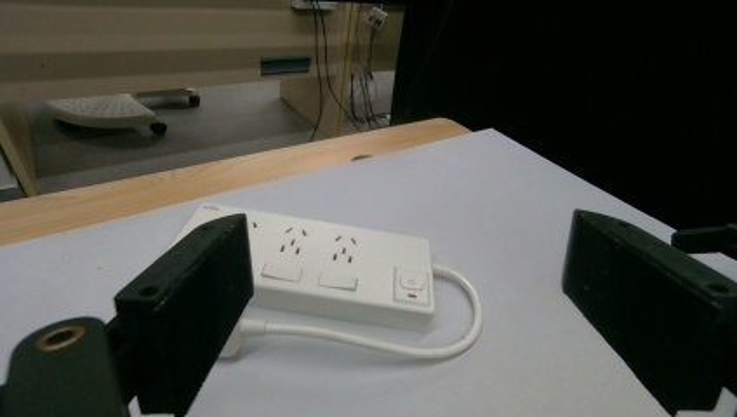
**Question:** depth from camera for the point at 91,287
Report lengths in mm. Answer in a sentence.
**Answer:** The point at 91,287 lies at roughly 285 mm from the camera.

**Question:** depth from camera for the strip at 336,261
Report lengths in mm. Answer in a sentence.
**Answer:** The strip at 336,261 lies at roughly 311 mm from the camera.

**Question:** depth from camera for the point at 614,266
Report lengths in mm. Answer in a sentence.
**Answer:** The point at 614,266 lies at roughly 82 mm from the camera.

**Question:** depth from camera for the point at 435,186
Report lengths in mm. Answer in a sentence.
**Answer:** The point at 435,186 lies at roughly 470 mm from the camera.

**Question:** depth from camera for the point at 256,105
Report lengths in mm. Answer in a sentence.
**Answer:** The point at 256,105 lies at roughly 2044 mm from the camera.

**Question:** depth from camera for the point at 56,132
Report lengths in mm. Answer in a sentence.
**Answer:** The point at 56,132 lies at roughly 1568 mm from the camera.

